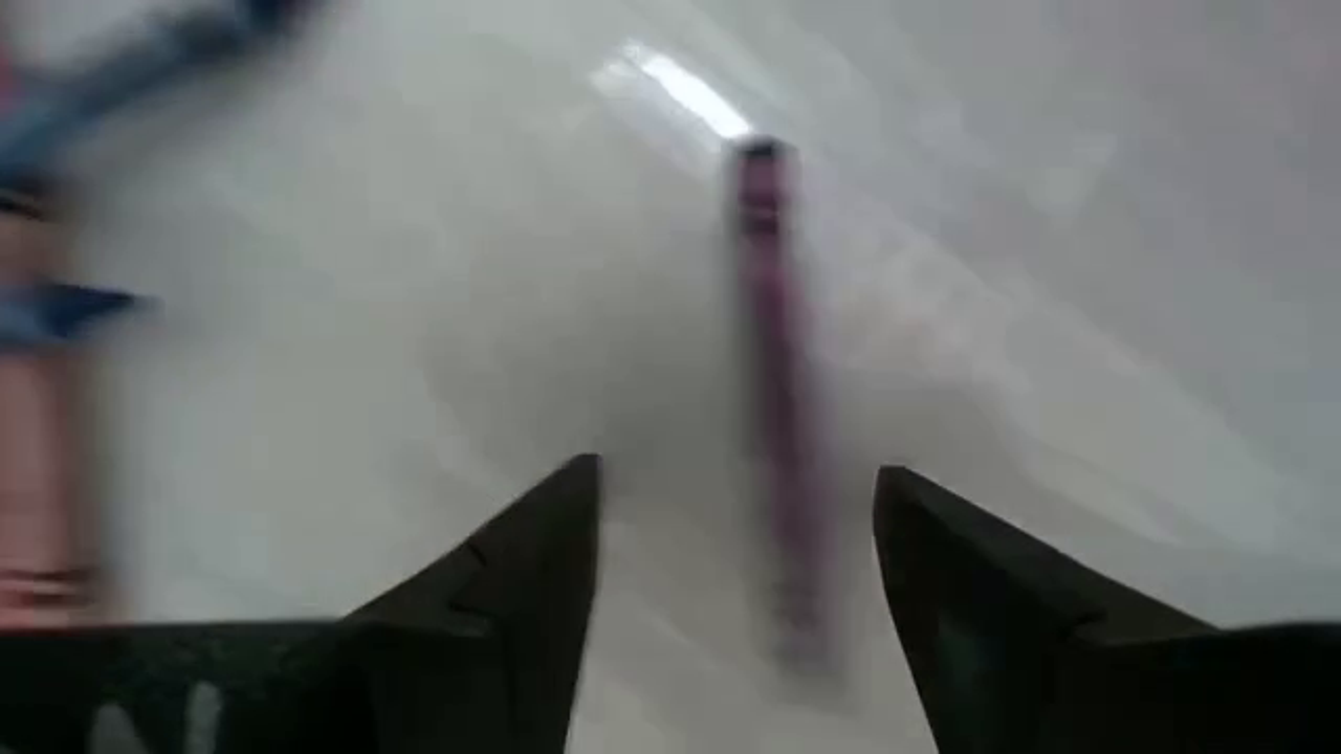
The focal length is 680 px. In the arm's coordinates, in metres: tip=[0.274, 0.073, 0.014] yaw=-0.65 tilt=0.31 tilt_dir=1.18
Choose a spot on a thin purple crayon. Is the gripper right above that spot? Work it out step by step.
Thin purple crayon: at (774, 378)
Where the gripper would land: (741, 496)
Gap right in the image ≈ 0.004 m
Gap up in the image ≈ 0.019 m
Image right, in the arm's axes = (cos(yaw), sin(yaw)) = (cos(-0.65), sin(-0.65)) = (0.796, -0.605)
Image up, in the arm's axes = (-sin(yaw), cos(yaw)) = (0.605, 0.796)
Move = gap right * image right + gap up * image up = 0.004 * (0.796, -0.605) + 0.019 * (0.605, 0.796) = (0.015, 0.013) m
New position = tip + move = (0.274, 0.073) + (0.015, 0.013) = (0.289, 0.086) m
Length of the move = sqrt(0.015^2 + 0.013^2) = 0.01985 m
Lined up (within 0.02 m)? 0.01985 < 0.02, so yes
